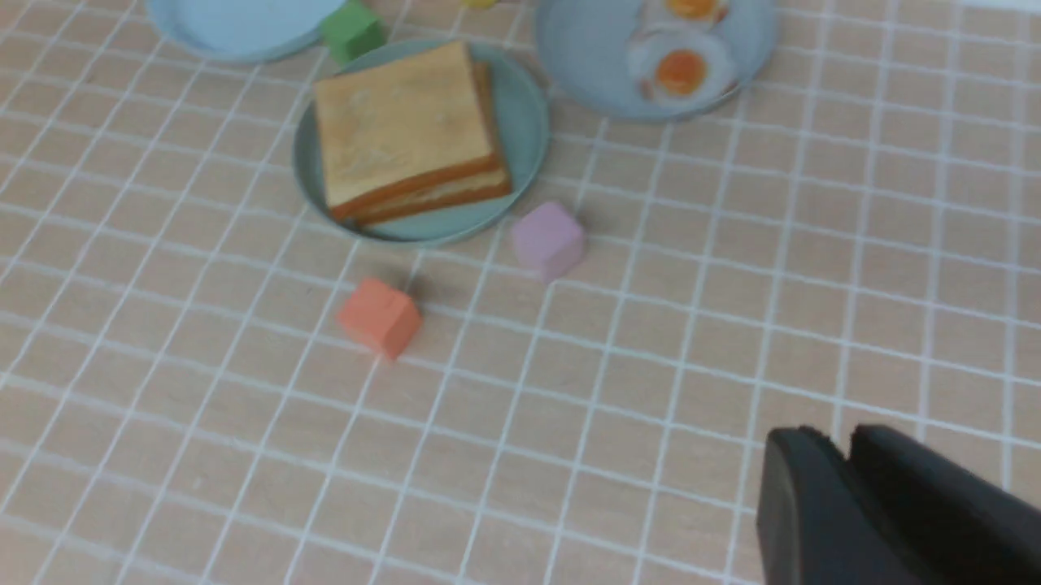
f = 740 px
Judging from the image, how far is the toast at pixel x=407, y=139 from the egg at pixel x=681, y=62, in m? roughly 0.217 metres
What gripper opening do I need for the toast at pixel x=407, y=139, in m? Looks like 0.115 metres.
